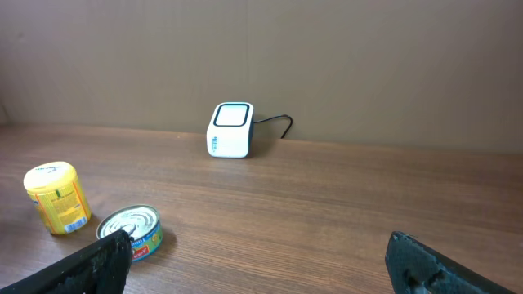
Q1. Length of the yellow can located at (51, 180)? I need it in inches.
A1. 4 in

